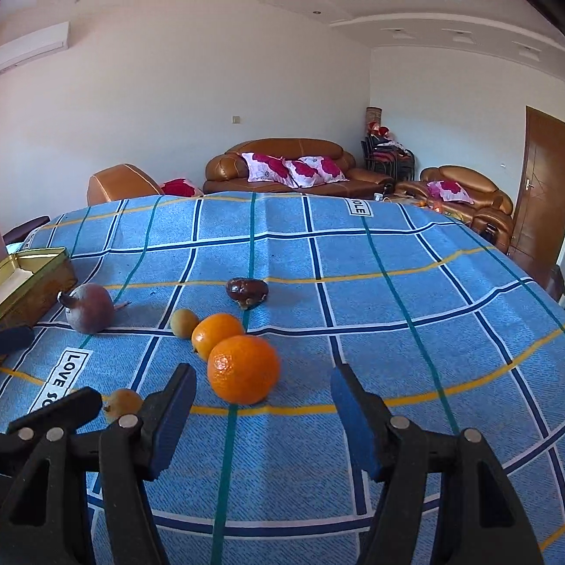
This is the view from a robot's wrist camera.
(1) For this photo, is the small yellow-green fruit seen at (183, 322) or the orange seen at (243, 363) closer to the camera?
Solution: the orange
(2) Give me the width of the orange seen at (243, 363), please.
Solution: 4 cm
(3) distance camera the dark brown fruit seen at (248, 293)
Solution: 24 cm
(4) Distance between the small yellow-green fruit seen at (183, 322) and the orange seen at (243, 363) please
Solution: 9 cm
